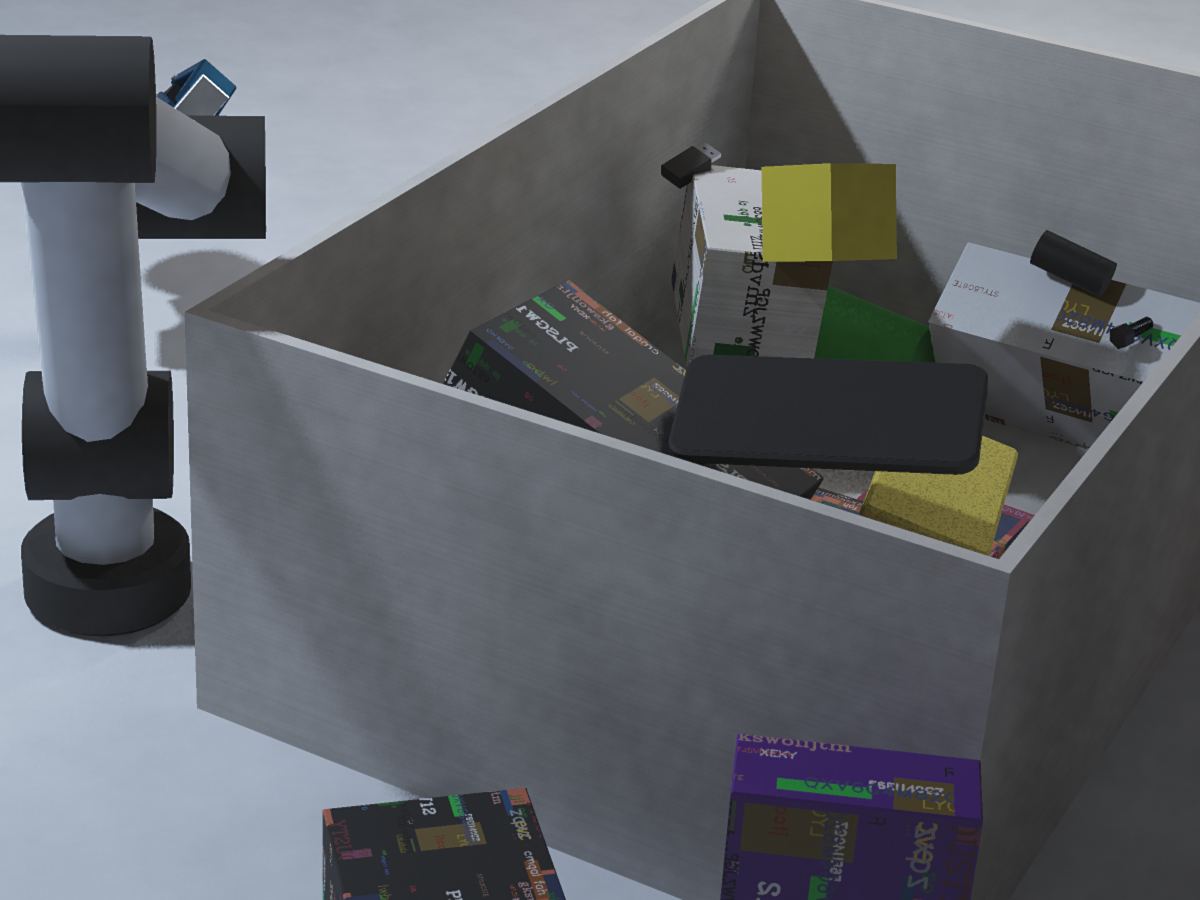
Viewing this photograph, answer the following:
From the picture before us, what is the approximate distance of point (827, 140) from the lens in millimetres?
1614

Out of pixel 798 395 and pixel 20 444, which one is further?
pixel 20 444

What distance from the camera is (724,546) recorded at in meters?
1.04

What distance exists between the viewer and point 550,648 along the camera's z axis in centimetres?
110.7

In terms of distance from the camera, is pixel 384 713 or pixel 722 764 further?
pixel 384 713

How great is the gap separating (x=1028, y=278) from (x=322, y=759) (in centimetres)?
54.0

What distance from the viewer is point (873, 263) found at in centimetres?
163.5

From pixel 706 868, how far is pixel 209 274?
70.7 cm

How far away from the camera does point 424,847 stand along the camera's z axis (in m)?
1.05

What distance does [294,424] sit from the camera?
44.40 inches

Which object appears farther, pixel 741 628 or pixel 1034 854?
pixel 1034 854

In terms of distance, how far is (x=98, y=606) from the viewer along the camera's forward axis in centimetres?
127.7

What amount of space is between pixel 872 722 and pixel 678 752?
3.97 inches

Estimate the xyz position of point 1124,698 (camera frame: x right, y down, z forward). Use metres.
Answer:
(0.265, 0.125, 1.255)

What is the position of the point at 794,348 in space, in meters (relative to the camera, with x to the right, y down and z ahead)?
(0.110, -0.057, 1.402)

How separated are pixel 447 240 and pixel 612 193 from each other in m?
0.19

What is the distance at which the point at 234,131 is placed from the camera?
4.295ft
